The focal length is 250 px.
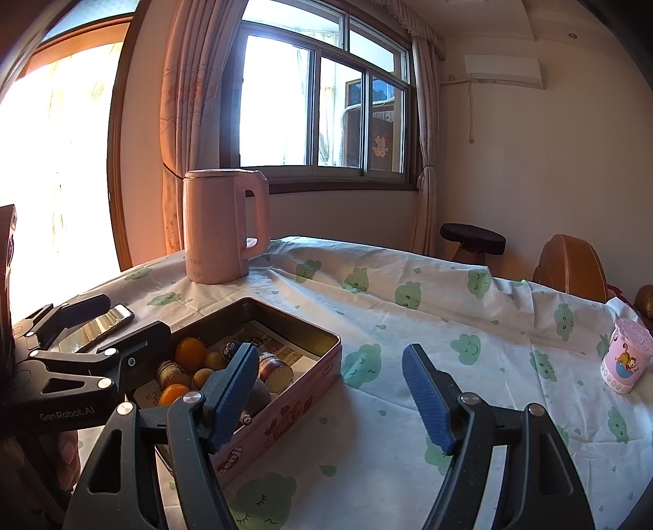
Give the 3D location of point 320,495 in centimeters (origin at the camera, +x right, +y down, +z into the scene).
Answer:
(-0.6, 15.7, 13.3)

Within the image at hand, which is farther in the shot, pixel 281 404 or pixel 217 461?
pixel 281 404

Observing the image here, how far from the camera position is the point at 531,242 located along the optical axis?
68.47 inches

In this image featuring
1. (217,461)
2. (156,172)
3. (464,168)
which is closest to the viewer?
(217,461)

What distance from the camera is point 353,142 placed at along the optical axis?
1.684 m

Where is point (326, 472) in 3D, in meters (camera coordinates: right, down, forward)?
(-0.002, 0.149, 0.153)

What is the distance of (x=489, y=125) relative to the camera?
5.515 feet

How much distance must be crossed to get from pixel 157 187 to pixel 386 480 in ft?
3.878

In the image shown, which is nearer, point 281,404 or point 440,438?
point 440,438

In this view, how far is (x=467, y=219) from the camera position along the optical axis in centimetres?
216.7

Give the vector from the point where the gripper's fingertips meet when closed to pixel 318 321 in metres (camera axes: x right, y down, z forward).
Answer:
(-0.016, 0.020, 0.220)

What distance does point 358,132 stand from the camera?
1.680 m

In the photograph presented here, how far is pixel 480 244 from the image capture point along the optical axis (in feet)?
5.604

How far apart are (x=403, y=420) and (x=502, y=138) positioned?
257.6 cm

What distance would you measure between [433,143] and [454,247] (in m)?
1.014

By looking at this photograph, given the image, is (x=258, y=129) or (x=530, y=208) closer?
(x=258, y=129)

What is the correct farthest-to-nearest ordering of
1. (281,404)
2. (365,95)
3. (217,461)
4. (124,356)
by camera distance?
1. (365,95)
2. (281,404)
3. (217,461)
4. (124,356)

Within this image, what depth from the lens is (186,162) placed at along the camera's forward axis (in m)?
0.819

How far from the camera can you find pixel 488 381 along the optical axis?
0.756 feet

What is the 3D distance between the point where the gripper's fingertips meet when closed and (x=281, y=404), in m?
0.083

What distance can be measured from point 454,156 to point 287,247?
237.5 centimetres

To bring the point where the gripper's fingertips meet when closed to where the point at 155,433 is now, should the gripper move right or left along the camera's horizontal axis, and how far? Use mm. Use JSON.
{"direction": "left", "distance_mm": 61}

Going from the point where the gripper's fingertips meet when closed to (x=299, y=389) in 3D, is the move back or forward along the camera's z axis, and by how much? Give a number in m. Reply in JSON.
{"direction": "forward", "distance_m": 0.063}

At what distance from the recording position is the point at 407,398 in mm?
223

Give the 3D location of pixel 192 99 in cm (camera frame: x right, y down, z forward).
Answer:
(-56.6, -75.0, 71.2)

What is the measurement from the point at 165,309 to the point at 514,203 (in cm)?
256.3

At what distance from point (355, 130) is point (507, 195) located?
4.948 feet
